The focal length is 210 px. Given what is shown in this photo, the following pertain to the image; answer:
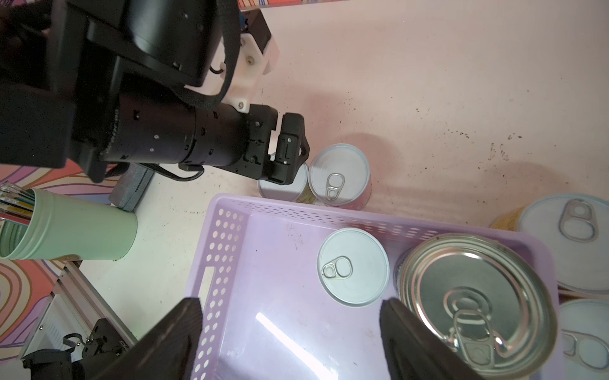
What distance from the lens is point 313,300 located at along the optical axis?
0.956 ft

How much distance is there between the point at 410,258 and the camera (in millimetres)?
171

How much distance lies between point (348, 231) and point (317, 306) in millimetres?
116

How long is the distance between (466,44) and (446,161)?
0.176 metres

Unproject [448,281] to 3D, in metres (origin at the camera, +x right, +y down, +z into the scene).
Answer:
(0.115, 0.064, 0.159)

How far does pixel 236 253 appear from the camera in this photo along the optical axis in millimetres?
342

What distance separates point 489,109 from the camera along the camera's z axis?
279 millimetres

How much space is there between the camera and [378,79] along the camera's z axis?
351mm

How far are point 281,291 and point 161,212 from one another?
1.013 ft

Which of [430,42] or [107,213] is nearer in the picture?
[430,42]

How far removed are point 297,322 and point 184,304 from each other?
9.48 inches

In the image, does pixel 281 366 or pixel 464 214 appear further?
pixel 281 366

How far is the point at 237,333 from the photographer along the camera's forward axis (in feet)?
1.039

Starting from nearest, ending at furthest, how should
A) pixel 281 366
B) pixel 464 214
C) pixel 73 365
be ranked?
pixel 464 214
pixel 281 366
pixel 73 365

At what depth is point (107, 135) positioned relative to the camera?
11.8 cm

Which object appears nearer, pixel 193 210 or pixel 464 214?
pixel 464 214

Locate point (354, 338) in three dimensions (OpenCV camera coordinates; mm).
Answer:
(75, 172, 262)

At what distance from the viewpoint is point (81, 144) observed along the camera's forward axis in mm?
116

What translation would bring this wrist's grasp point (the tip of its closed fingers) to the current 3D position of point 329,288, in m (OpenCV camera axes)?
(0.038, 0.051, 0.138)

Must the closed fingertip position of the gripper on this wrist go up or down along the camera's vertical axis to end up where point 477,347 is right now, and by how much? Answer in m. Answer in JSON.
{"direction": "down", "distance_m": 0.048}

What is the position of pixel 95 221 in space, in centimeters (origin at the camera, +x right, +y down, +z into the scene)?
(-36.9, 5.6, 39.6)

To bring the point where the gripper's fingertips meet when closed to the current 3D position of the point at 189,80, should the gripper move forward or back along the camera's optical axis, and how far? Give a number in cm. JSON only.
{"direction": "forward", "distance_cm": 3.3}

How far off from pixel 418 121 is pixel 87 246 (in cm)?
59.4

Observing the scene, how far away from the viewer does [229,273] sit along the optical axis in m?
0.329

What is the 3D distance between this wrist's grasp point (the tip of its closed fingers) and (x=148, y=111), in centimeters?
13.4

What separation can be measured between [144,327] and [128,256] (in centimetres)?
14.4

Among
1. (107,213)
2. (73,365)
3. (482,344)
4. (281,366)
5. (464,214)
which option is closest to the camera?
(482,344)
